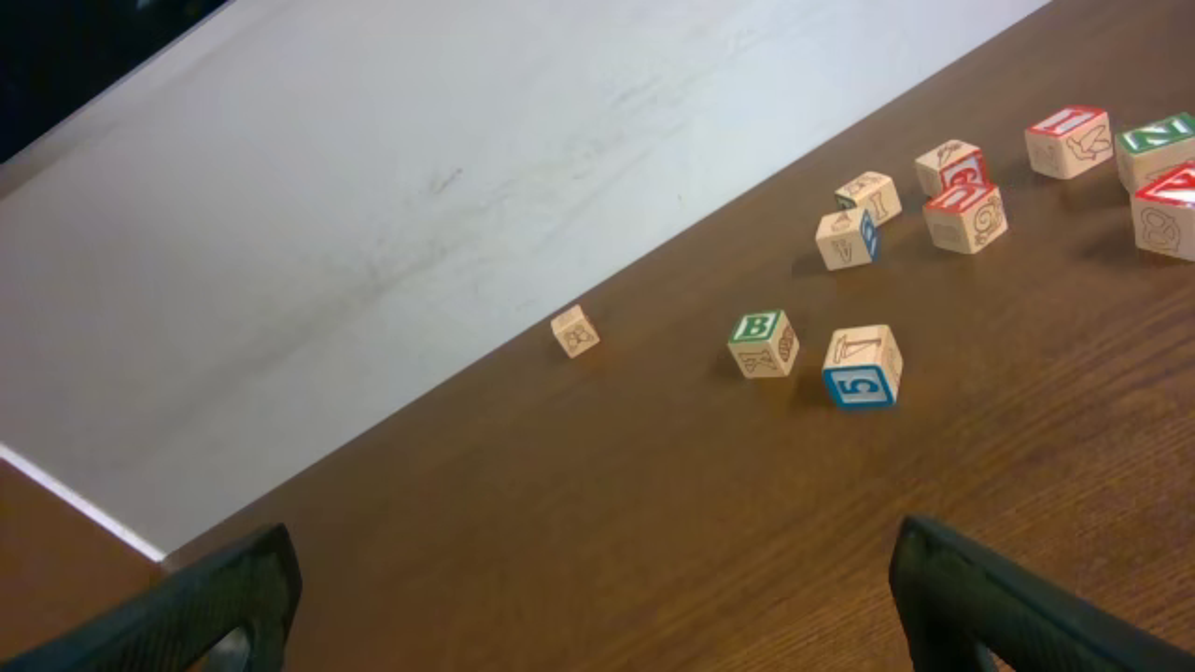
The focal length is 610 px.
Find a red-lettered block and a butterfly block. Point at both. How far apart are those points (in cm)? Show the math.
Red-lettered block: pixel (1068, 139), depth ~ 36.4 cm
Butterfly block: pixel (766, 346), depth ~ 36.4 cm
Difference across the image ~ 22.4 cm
Depth difference = 36.4 - 36.4 = 0.0 cm
Distance = sqrt(difference across the image**2 + depth difference**2) = sqrt(22.4**2 + 0.0**2) = 22.4 cm
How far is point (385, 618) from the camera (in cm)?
39.7
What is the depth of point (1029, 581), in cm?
7.3
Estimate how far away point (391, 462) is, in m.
0.572
